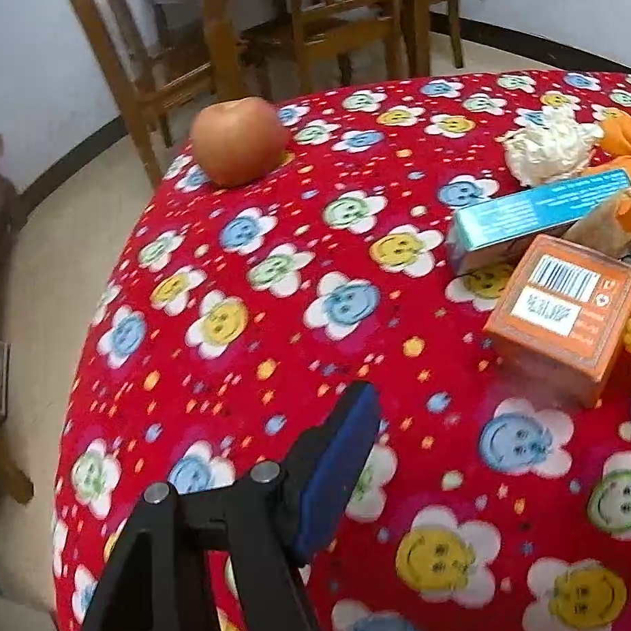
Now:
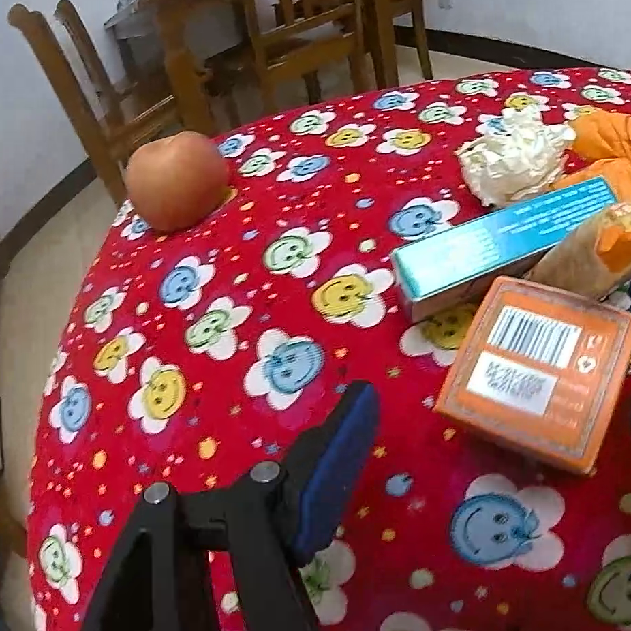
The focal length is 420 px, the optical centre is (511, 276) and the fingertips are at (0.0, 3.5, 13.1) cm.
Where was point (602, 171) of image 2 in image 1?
[623, 165]
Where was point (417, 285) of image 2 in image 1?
[471, 238]
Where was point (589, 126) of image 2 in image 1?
[614, 127]
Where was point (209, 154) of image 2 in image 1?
[272, 120]
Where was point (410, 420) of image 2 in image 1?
[452, 350]
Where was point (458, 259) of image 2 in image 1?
[503, 222]
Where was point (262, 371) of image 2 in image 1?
[321, 307]
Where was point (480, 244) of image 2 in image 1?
[521, 212]
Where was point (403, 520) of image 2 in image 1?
[440, 431]
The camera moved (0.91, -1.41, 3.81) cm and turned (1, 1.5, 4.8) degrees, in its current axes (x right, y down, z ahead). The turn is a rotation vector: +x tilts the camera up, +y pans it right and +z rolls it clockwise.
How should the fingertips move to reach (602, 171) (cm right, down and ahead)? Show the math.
Same point in image 1: (623, 165)
Lens distortion: small
Without the rotation = (623, 165) rotated by (-1, -1.5, -4.8) degrees = (602, 165)
Shift in y = 165 - 171 = -6 px, too small to triangulate
Estimated depth ≈ 18.7 cm
Right of the camera ≈ 4.2 cm
Down from the camera ≈ -4.9 cm
Offset = (right, down, depth) - fingertips = (4.2, -4.9, 18.7) - (0.0, 3.5, 13.1) = (4.2, -8.4, 5.6) cm
Between the fingers? no
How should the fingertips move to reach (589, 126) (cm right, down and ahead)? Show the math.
Same point in image 1: (614, 127)
Lens distortion: small
Without the rotation = (614, 127) rotated by (-1, -1.5, -4.8) degrees = (589, 128)
Shift in y = 128 - 126 = 2 px, too small to triangulate
Estimated depth ≈ 19.6 cm
Right of the camera ≈ 3.9 cm
Down from the camera ≈ -7.4 cm
Offset = (right, down, depth) - fingertips = (3.9, -7.4, 19.6) - (0.0, 3.5, 13.1) = (3.9, -10.9, 6.5) cm
Between the fingers? no
